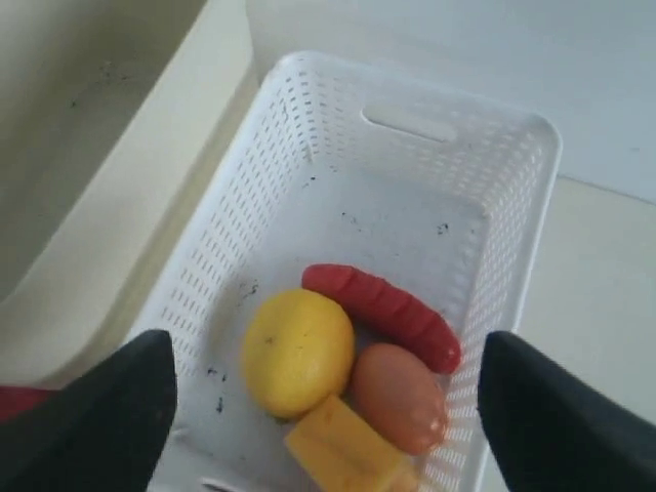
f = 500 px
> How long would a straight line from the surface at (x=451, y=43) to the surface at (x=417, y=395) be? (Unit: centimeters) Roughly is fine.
About 17 cm apart.
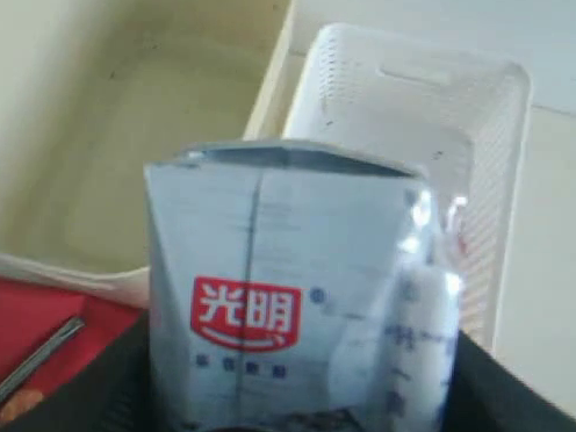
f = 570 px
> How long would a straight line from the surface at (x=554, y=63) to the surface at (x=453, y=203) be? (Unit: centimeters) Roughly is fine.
About 12 cm apart.
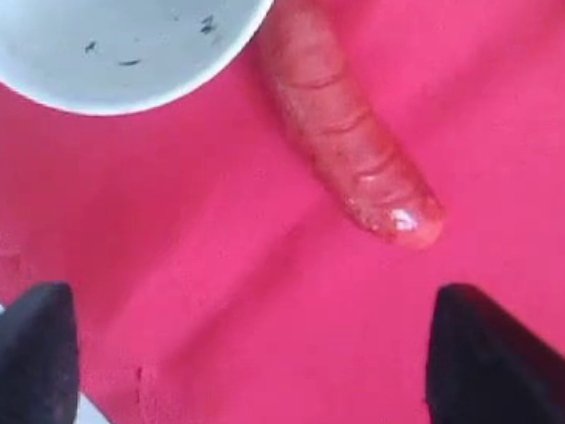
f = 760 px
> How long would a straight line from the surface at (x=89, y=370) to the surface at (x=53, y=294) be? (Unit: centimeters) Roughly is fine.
About 22 cm apart.
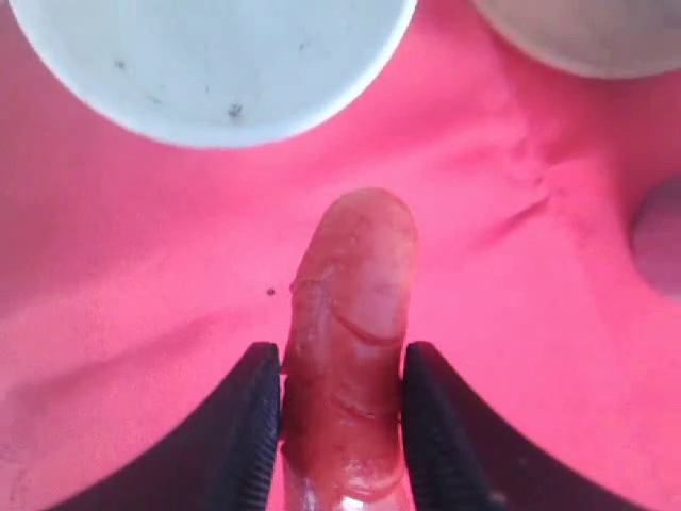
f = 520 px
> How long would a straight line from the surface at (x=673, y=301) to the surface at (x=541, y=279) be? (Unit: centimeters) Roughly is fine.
About 6 cm apart.
